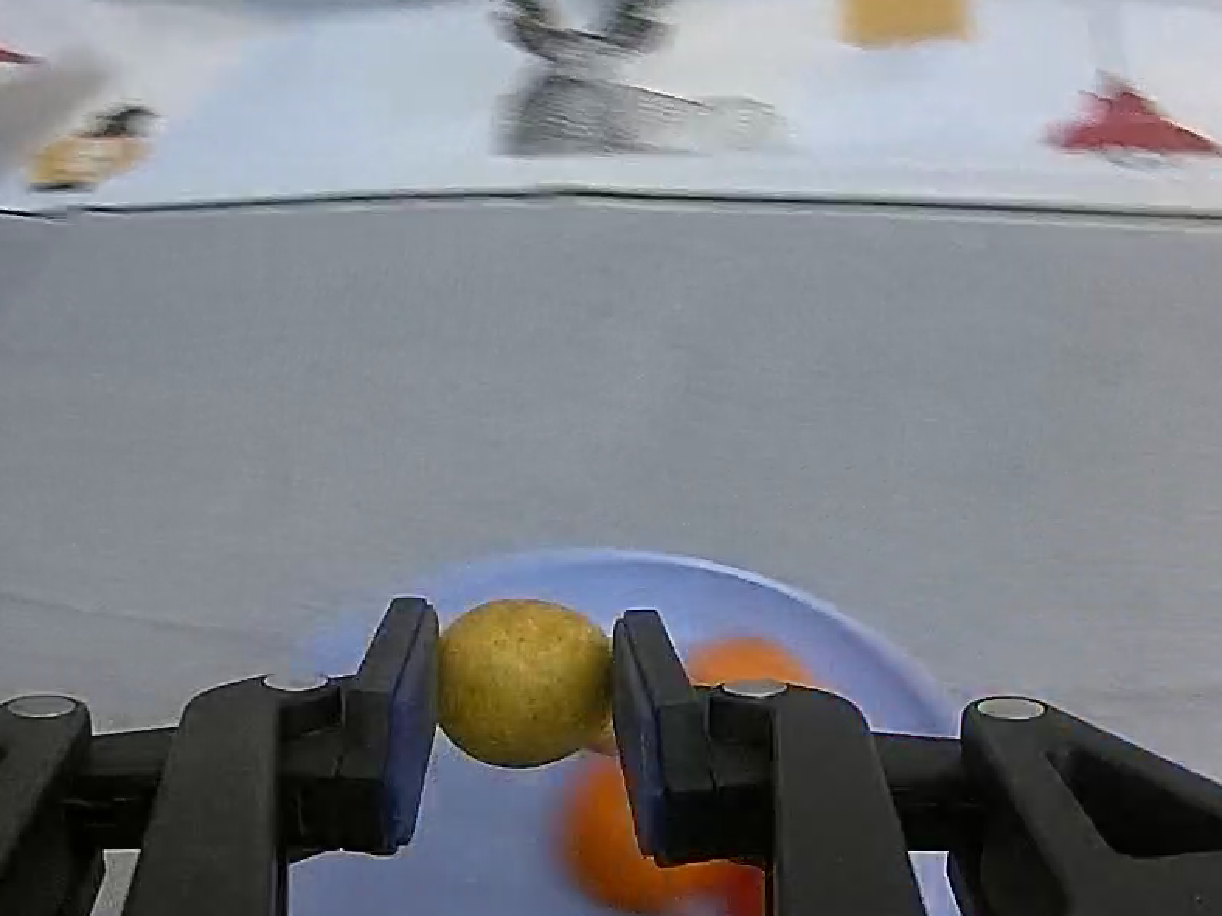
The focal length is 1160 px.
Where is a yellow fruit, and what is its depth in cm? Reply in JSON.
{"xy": [517, 668], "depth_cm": 12.8}
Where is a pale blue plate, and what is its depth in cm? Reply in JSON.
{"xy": [474, 885], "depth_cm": 27.4}
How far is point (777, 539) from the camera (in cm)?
34.3
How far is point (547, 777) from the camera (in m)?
0.294
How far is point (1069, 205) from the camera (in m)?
0.433
